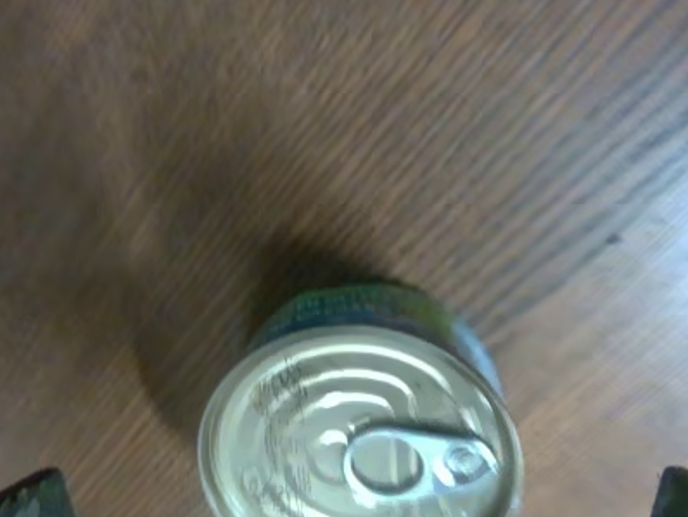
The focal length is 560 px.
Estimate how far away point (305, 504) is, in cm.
13.9
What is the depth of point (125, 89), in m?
0.14
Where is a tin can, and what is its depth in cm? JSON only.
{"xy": [362, 450], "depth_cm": 13.3}
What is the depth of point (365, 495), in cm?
13.6
